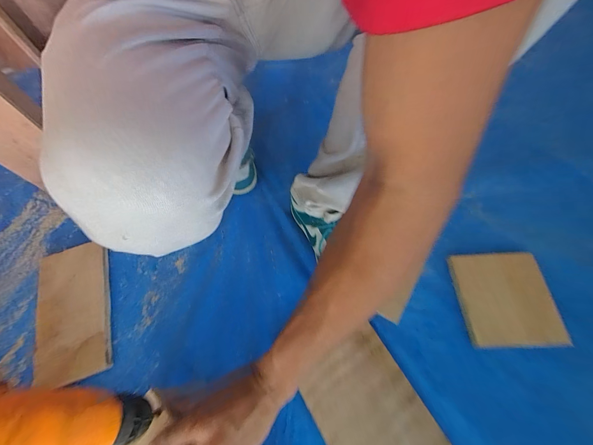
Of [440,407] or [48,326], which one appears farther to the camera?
[48,326]

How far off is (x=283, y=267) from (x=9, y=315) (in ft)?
1.79

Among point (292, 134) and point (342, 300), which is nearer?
point (342, 300)

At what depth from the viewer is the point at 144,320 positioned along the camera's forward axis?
1.644ft

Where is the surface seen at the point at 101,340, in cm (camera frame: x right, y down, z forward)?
(-35.1, 21.3, 46.8)

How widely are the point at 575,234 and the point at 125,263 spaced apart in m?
0.93

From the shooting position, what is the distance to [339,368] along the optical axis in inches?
17.29

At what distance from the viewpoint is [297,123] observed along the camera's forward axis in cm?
73.4

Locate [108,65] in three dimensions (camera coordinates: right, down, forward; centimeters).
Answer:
(-12.6, -10.4, 17.3)

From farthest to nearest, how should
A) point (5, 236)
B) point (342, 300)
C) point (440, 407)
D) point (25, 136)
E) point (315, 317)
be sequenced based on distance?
1. point (5, 236)
2. point (25, 136)
3. point (440, 407)
4. point (315, 317)
5. point (342, 300)

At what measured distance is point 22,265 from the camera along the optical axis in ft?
1.82

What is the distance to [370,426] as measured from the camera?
0.40 meters

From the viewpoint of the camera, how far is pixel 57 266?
532 millimetres

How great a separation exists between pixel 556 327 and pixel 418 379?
0.832ft

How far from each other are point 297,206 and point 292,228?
3.23 inches

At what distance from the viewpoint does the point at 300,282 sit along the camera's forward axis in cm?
51.0

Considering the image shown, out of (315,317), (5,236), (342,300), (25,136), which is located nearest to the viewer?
(342,300)

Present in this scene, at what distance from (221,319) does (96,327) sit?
8.98 inches

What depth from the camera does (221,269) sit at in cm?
53.6

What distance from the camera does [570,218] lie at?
53.7 centimetres

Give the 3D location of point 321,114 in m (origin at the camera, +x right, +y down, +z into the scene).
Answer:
(0.072, -0.312, 0.751)

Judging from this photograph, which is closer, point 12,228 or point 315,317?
point 315,317

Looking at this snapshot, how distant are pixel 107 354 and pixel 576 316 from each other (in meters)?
0.97
